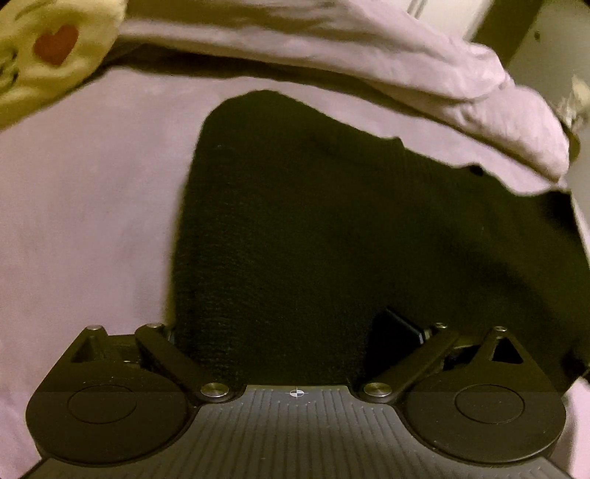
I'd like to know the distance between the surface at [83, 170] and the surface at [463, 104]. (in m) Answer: around 0.544 metres
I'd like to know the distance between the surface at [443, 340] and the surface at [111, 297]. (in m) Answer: around 0.168 metres
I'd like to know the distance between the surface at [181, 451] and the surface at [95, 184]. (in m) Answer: around 0.206 metres
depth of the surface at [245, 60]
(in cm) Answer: around 33.0 centimetres
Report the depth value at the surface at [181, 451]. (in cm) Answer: around 4.0 centimetres
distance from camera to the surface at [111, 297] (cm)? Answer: around 13.5 centimetres
